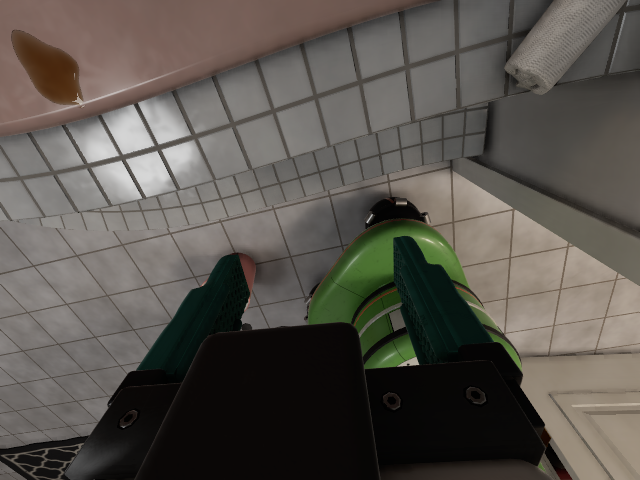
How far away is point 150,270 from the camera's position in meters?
1.120

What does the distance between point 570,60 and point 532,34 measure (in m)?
0.044

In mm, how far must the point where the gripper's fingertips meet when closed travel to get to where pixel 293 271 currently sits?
965

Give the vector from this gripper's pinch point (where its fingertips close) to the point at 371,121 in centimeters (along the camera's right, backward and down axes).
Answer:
(6.4, -18.4, -16.0)

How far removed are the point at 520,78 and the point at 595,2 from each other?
0.231 feet

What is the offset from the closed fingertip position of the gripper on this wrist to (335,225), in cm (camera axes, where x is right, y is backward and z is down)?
(5.7, -85.6, -6.8)

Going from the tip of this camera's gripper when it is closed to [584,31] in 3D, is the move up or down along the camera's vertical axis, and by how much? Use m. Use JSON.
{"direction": "up", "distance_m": 0.205}

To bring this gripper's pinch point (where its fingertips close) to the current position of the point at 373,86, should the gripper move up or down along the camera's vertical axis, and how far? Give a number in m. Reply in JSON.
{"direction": "up", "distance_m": 0.193}

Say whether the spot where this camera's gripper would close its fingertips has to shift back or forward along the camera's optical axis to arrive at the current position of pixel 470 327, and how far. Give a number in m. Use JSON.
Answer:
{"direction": "back", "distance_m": 0.070}

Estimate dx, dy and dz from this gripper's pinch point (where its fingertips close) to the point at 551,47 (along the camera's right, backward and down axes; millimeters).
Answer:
(218, -104, -195)

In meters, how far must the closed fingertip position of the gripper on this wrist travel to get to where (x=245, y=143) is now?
0.260

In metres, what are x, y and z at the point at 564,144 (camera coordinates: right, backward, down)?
(0.404, -0.462, -0.158)

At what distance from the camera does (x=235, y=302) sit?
5.55 inches

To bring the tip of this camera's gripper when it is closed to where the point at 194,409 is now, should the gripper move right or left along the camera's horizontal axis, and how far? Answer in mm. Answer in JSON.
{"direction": "left", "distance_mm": 18}

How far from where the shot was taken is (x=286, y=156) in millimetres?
364

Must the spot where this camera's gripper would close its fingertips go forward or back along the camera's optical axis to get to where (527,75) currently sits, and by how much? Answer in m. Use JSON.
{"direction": "forward", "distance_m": 0.127}

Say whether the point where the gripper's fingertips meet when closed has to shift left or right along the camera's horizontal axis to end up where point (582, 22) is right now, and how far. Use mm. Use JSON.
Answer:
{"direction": "right", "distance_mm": 238}

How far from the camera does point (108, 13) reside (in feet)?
0.916

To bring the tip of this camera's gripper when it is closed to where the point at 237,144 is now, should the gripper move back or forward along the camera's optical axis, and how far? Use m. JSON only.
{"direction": "forward", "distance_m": 0.200}

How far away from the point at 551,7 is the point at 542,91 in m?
0.072
